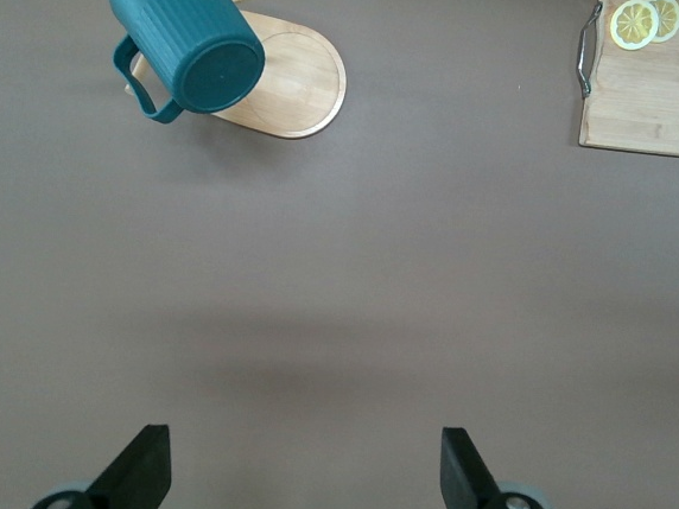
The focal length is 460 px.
- Please tell me the depth of the surface at <432, 462> as seen from the camera. I need it in millimeters. No need to be exact.
= 655
- Locate the cup and estimate the distance from the camera (millimeters).
= <192, 43>, 333 millimetres
- Work out how far the surface at <467, 110> is from the camera's viewpoint. I need it in millimeters. No need to be exact.
= 602
